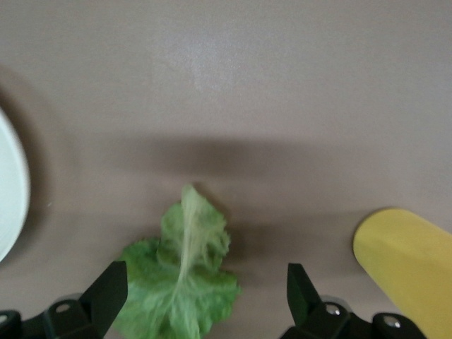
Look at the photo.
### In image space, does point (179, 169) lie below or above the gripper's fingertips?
above

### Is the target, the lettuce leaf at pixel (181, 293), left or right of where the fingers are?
left

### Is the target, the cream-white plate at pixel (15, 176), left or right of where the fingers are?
left

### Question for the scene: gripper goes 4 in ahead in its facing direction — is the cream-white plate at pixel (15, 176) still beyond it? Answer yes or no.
no

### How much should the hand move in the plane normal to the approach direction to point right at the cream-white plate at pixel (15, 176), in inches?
left 6.2 in; up 1.9 in

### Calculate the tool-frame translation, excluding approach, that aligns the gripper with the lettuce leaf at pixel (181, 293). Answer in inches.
left 1.1 in; down 2.1 in

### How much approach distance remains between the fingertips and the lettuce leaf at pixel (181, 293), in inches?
2.5 in

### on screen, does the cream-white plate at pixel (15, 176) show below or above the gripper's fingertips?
above

